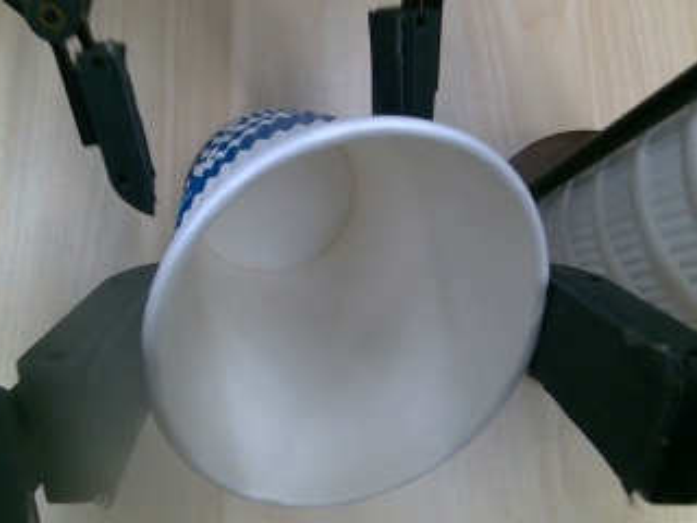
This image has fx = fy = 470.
> How far does pixel [515, 362] lie from the point of view of this shot, in centimetres? Digits only.
9.5
> Seen from the camera, which is farther off, pixel [92, 417] or pixel [53, 177]?
pixel [53, 177]
> Find the depth of pixel [428, 312]. Use centimetres. Digits only.
11.4
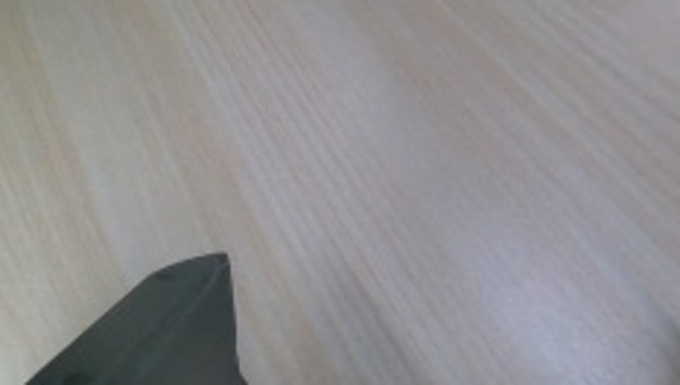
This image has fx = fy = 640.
> How far does pixel [246, 331] lie from the point of view of this shot, in centimetres? Digits only.
12.4
> Seen from the camera, which is farther off, pixel [188, 325] or pixel [561, 153]?
pixel [561, 153]
> Find the depth of pixel [579, 220]. Use centimetres. Digits only.
12.1
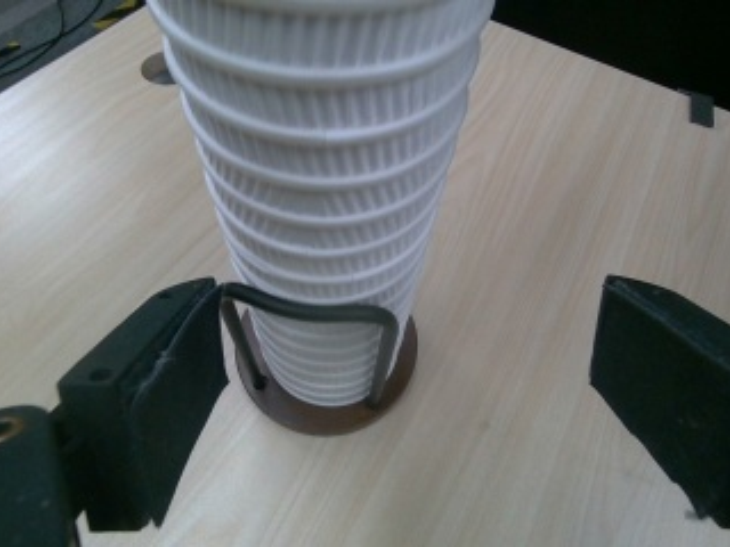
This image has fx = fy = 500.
> How far does pixel [676, 74] lie from the point of view of this shot, in centimetres? Digits only.
98.7
> Seen from the camera, which is farther off, pixel [525, 190] or pixel [112, 418]?
pixel [525, 190]
> Find the depth of pixel [505, 140]. Use centimetres. Digits only.
41.7
